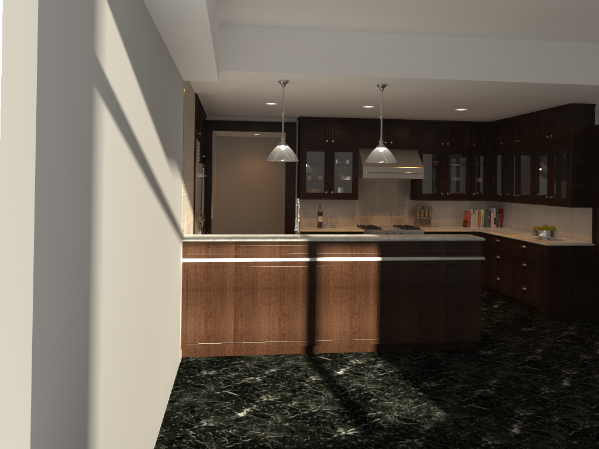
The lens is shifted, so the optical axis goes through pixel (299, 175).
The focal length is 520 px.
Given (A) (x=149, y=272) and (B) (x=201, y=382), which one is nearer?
(A) (x=149, y=272)

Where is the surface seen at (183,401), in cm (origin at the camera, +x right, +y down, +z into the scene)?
(-84, 164, 375)

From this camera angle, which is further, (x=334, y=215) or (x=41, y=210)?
(x=334, y=215)

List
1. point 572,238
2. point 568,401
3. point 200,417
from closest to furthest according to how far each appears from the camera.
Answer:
point 200,417 → point 568,401 → point 572,238

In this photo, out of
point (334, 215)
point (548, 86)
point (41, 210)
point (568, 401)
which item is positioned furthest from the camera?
point (334, 215)

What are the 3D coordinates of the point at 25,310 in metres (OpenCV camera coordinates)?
(-0.48, 0.24, 0.90)

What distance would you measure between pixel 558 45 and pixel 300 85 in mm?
2541

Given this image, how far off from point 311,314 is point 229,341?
79 cm

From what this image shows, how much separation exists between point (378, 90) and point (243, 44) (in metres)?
1.64

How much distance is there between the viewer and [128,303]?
2.28 meters

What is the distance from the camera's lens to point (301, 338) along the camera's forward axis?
4.76 meters

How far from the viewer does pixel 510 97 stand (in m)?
5.83

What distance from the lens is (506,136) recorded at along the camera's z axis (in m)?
7.69

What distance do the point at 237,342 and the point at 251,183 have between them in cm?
699

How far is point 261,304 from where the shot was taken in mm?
4715

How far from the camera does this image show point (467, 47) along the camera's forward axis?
4.89 meters

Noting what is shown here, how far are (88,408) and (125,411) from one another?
25.7 inches

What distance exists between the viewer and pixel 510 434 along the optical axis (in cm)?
333

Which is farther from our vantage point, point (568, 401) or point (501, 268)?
point (501, 268)

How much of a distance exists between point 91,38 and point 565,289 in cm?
621

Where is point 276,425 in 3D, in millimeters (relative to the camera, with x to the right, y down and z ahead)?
(-148, 1648, 3400)

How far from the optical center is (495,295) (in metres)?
7.45

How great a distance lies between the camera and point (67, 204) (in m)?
1.43
